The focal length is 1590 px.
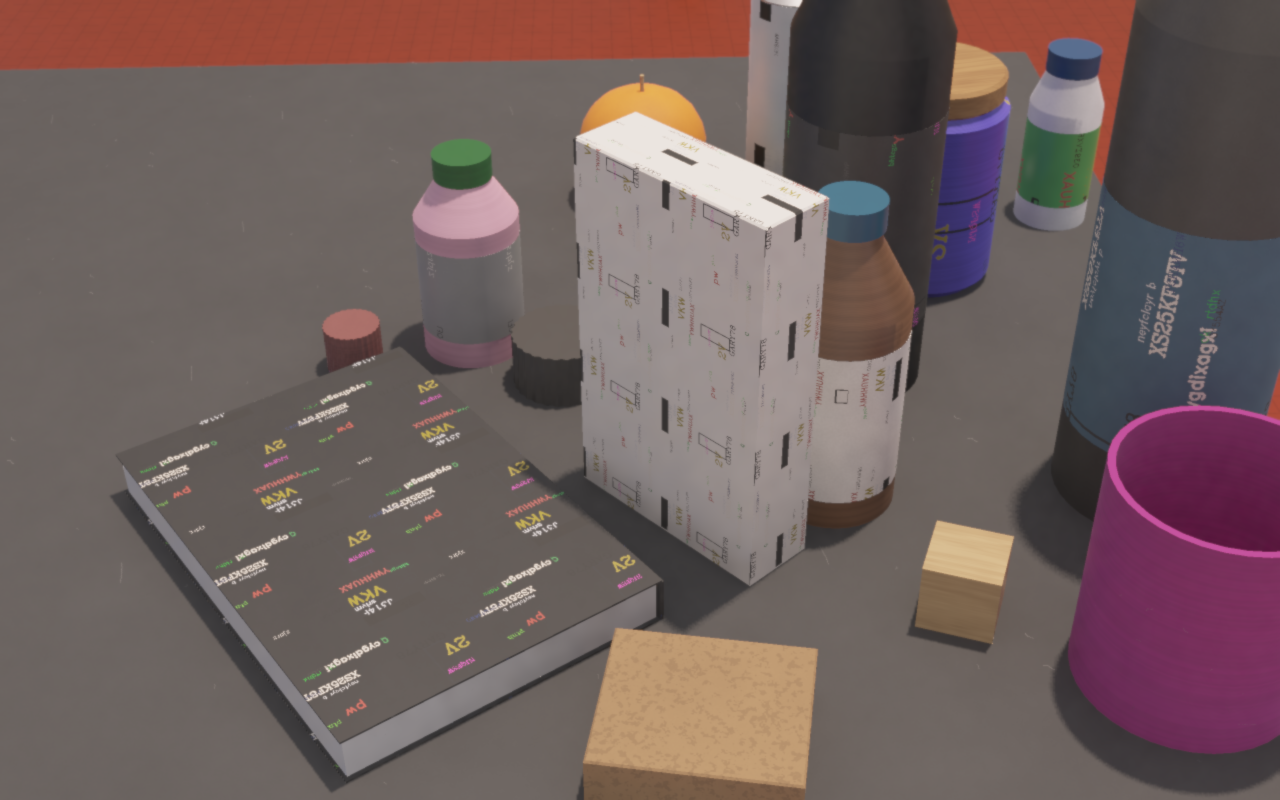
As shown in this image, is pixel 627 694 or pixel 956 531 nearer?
pixel 627 694

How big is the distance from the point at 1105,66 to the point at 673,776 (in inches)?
109.60

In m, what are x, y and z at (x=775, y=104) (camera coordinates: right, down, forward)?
(0.080, -0.174, 0.934)

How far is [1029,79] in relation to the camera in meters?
1.126

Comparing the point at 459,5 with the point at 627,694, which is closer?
the point at 627,694

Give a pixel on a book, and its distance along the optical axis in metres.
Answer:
[385, 555], 0.678 metres

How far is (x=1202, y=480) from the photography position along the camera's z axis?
648 mm

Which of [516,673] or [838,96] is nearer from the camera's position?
[516,673]

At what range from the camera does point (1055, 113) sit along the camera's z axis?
909mm

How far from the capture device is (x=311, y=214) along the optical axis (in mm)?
971

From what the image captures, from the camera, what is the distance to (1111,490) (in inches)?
23.39

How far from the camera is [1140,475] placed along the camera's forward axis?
64.1 cm

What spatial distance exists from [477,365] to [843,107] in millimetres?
242

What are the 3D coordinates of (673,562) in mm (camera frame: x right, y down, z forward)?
(15, 72, 707)

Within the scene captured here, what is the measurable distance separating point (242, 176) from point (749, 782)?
0.596 meters

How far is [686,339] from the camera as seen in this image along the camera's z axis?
2.146ft

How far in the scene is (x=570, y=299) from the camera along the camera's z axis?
889mm

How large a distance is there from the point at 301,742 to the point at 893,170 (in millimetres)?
360
